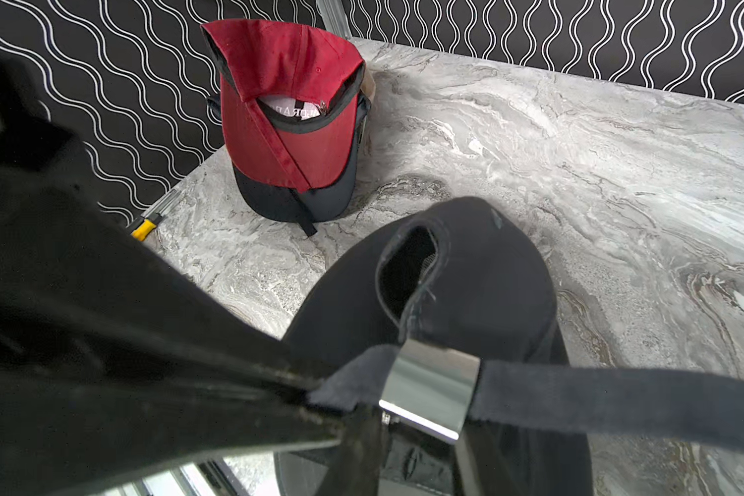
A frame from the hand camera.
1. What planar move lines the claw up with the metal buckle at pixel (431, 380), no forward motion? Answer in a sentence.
Lining up the fingers on the metal buckle at pixel (431, 380) means moving them 0.002 m to the right and 0.024 m up.
